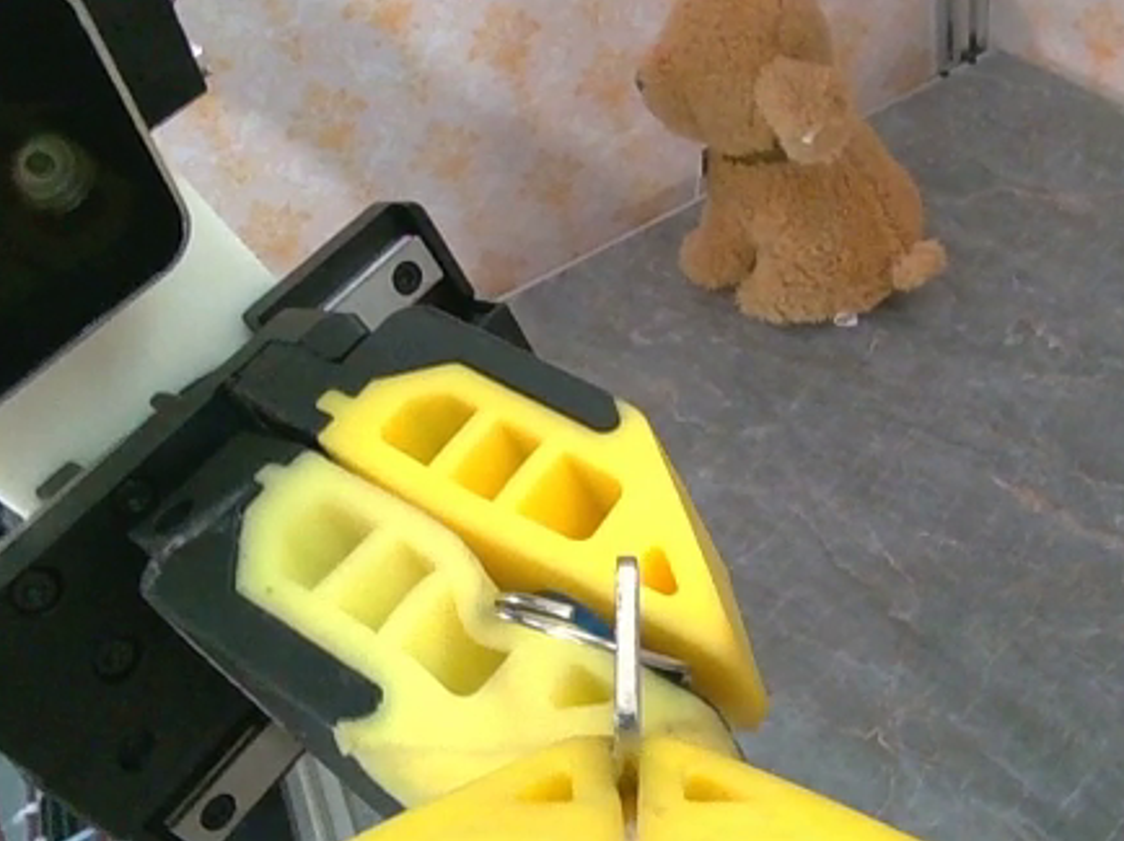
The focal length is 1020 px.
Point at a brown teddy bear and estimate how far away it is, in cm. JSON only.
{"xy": [811, 223], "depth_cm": 63.8}
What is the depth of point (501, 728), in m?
0.10
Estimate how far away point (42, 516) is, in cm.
13.2
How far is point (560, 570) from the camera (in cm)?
11.7
